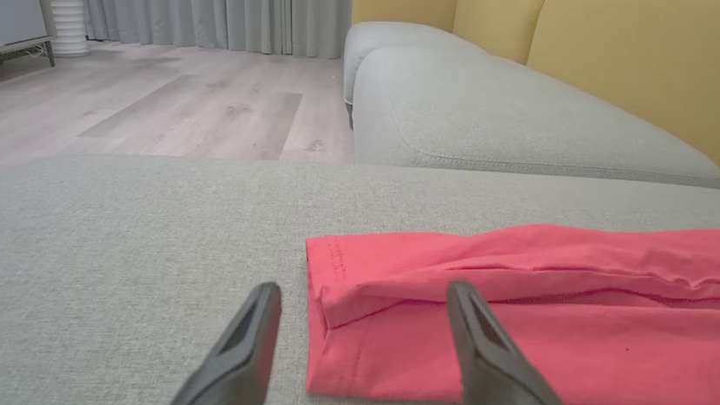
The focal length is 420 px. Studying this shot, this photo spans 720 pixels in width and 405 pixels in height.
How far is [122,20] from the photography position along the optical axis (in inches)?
134.39

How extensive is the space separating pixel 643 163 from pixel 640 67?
0.478 meters

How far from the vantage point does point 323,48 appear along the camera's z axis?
11.579 ft

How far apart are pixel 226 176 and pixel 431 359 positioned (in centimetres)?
26.4

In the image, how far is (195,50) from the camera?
3.375 m

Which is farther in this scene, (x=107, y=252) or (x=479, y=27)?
(x=479, y=27)

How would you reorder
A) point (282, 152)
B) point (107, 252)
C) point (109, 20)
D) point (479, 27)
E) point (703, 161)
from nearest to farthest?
point (107, 252)
point (703, 161)
point (282, 152)
point (479, 27)
point (109, 20)

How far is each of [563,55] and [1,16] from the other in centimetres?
248.3

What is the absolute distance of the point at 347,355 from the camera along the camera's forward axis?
0.176 meters

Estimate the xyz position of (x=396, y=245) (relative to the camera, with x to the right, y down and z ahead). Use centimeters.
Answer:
(2.0, 2.4, 23.5)

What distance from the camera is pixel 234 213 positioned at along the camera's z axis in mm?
306

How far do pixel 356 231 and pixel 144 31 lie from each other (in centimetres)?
381.8

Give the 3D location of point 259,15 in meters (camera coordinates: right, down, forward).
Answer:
(-0.763, -1.414, 3.422)

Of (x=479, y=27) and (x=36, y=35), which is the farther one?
(x=36, y=35)

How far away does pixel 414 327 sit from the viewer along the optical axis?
0.624 feet

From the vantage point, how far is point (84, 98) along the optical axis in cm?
195.8

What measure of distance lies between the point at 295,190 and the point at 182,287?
14.1 centimetres

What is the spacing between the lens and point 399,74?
1042mm

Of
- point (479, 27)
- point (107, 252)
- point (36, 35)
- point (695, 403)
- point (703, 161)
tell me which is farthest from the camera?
point (36, 35)

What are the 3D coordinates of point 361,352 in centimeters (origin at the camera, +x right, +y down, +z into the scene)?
(0.1, 6.5, 17.8)

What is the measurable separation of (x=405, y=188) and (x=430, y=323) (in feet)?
0.627

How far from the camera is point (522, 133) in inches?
26.16

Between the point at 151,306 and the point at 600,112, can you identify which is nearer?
the point at 151,306
